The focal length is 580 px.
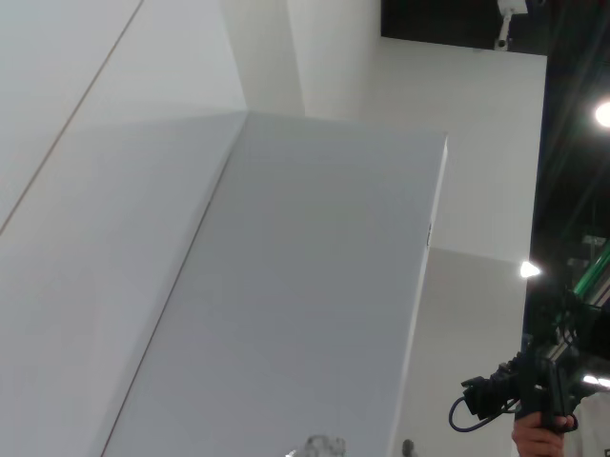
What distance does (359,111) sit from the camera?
7.577ft

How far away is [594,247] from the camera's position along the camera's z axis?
4246 millimetres

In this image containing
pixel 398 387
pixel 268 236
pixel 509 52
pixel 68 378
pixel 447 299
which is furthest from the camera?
pixel 509 52

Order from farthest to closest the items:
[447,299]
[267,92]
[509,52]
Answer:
[509,52]
[447,299]
[267,92]

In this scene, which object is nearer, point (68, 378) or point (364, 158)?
point (68, 378)

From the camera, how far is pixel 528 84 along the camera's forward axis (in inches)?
91.68

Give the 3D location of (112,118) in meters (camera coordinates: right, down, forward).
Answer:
(-0.224, -0.136, 0.704)

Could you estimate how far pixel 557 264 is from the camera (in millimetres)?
4417

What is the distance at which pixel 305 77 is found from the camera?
1494 millimetres

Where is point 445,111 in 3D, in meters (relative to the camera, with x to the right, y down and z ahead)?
(0.573, -0.468, 2.279)

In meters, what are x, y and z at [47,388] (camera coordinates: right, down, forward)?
(-0.292, 0.184, 0.681)

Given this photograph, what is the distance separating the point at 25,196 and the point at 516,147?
193.8 centimetres

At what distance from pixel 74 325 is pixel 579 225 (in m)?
4.12

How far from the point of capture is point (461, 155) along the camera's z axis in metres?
2.17

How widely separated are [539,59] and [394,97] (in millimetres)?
627

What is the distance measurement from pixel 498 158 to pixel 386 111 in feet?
1.51

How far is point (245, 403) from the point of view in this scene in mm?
851

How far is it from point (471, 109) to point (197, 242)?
162.2 centimetres

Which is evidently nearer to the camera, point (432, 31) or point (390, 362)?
point (390, 362)

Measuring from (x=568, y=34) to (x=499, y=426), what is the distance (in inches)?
89.44

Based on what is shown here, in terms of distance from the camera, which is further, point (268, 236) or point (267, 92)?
point (267, 92)

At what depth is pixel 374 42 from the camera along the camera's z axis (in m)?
2.40

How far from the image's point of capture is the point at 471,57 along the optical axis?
95.42 inches
